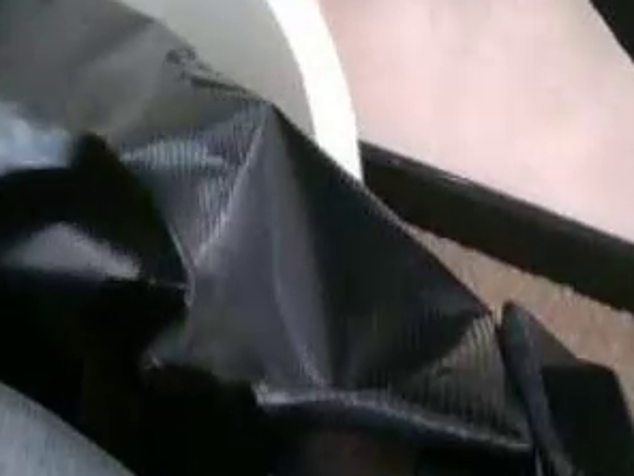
[request] Camera distance of the surface at 620,472, in cm?
[reply] The depth is 9.2 cm.
[request] What's farther from the viewpoint: the surface at 491,423 or the surface at 354,20?
[reply] The surface at 354,20, by depth.
[request] How much distance separates the camera from the surface at 446,354, in cm?
[reply] Roughly 11.3 cm.
[request] What distance separates the surface at 183,166 from the camera, in cm?
[reply] The depth is 13.5 cm.
[request] So how far away from us is the surface at 320,217 in this picture, in cm?
[reply] I'd say 12.7 cm.
